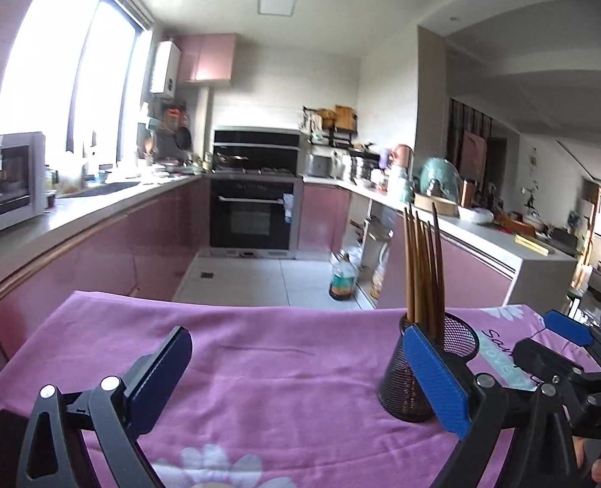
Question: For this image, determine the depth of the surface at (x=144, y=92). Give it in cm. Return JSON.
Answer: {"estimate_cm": 161.9}

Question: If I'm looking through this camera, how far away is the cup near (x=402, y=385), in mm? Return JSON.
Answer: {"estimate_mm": 223}

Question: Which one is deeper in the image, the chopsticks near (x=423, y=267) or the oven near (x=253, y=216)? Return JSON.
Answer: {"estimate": "oven"}

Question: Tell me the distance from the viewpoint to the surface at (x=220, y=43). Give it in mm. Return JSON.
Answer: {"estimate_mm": 1912}

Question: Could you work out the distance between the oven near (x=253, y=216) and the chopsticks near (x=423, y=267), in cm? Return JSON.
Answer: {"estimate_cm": 211.4}

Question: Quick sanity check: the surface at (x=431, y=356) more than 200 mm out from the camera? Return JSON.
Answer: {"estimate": false}

